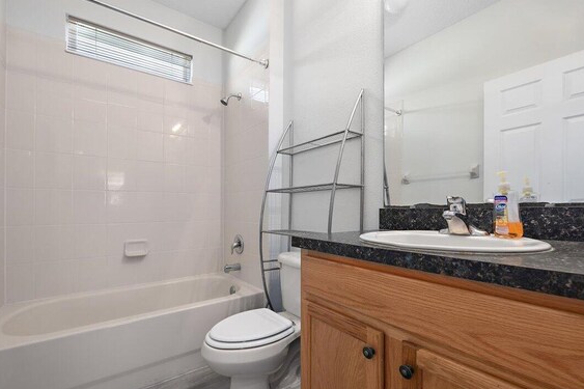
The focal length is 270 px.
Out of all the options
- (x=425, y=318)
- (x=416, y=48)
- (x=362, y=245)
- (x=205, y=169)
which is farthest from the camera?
(x=205, y=169)

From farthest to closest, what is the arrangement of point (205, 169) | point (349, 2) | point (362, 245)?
point (205, 169) → point (349, 2) → point (362, 245)

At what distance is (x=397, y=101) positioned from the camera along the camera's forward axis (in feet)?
4.30

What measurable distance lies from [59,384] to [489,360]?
171cm

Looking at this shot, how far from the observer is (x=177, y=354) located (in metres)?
1.55

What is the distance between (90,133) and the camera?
6.21ft

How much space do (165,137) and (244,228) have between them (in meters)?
0.99

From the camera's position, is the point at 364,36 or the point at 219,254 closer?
the point at 364,36

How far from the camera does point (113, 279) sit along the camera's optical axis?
6.31 feet

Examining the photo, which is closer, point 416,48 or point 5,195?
point 416,48

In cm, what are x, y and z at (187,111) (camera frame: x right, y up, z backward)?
(-90, 71, -233)

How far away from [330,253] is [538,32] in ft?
3.19

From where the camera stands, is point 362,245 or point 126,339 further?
point 126,339

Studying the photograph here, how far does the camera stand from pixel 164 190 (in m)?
2.19

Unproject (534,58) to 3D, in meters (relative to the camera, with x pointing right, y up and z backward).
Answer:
(0.78, 0.44, -0.95)

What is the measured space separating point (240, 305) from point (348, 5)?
190 cm

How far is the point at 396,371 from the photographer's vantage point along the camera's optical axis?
645mm

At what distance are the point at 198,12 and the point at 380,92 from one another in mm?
1887

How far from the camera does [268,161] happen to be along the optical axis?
6.27 feet

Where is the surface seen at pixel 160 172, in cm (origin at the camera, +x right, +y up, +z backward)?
(-107, 17, -218)

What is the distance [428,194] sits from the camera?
1.18 m

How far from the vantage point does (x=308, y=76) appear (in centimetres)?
183

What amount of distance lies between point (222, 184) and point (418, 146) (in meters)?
1.76
